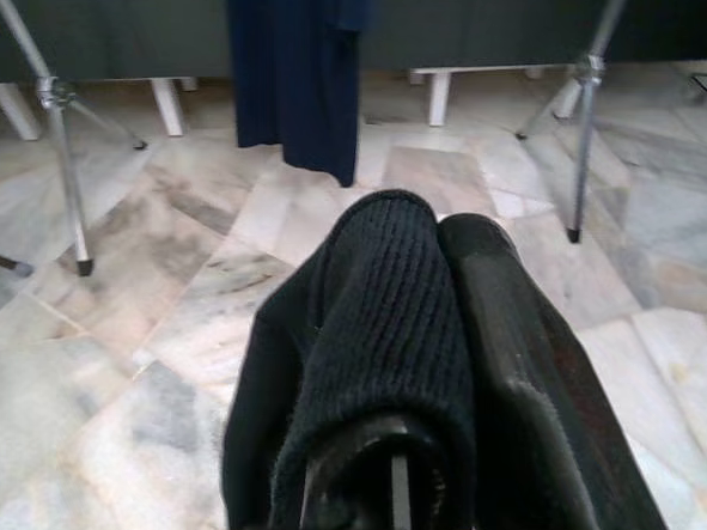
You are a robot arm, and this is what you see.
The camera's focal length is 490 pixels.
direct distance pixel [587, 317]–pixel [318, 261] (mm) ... 1011
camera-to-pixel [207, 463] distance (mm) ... 780
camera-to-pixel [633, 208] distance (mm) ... 1182
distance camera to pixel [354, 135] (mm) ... 983
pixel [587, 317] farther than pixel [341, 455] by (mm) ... 893
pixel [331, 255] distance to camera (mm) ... 81
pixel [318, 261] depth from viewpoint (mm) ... 84
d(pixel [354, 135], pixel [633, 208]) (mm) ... 724
